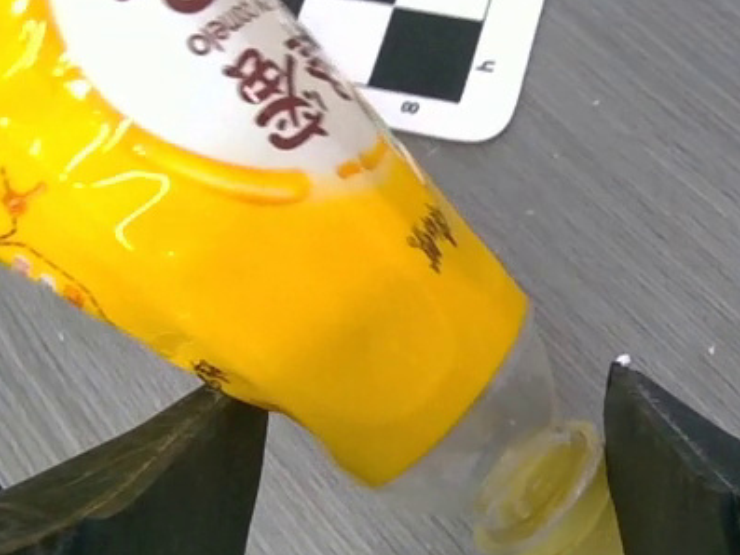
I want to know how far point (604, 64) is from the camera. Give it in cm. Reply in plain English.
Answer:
The camera sees point (604, 64) at a depth of 29.3 cm.
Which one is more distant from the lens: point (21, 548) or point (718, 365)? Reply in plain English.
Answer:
Of point (21, 548) and point (718, 365), the more remote from the camera is point (718, 365).
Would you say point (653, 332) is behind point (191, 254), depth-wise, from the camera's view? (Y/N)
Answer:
Y
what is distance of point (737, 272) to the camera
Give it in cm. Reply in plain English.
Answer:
From the lens, point (737, 272) is about 26.0 cm away.
